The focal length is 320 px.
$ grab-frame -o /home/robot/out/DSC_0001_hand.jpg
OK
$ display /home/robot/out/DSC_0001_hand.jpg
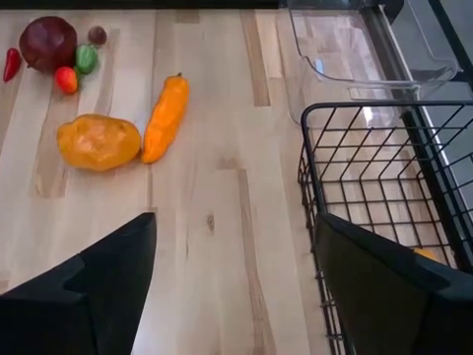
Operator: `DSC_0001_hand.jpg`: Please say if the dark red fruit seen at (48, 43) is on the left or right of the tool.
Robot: left
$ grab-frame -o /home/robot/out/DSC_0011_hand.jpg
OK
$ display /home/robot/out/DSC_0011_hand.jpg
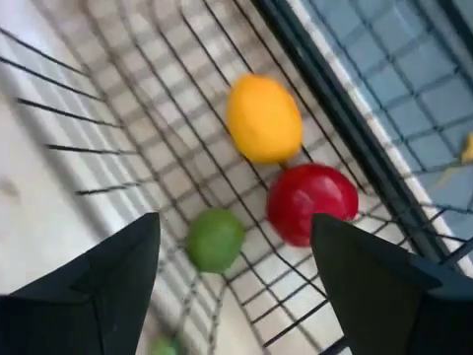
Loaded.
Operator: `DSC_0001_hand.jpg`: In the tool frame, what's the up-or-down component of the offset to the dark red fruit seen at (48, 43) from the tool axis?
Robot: 7.1 cm up
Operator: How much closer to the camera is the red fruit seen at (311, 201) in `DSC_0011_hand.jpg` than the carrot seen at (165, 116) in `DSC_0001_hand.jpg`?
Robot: 16.6 cm
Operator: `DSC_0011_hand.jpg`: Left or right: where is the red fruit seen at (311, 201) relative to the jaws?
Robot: right
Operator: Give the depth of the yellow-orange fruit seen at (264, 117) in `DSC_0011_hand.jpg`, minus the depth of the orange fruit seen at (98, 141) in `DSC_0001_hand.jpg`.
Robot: -11.1 cm
